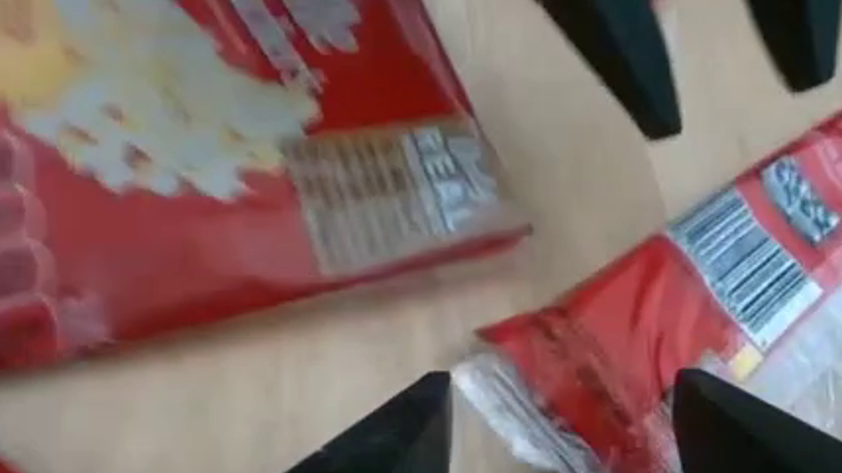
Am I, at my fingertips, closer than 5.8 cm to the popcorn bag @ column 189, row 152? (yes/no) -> no
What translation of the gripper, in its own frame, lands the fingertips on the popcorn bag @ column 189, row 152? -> left by 6.6 cm, up by 3.8 cm and forward by 1.8 cm
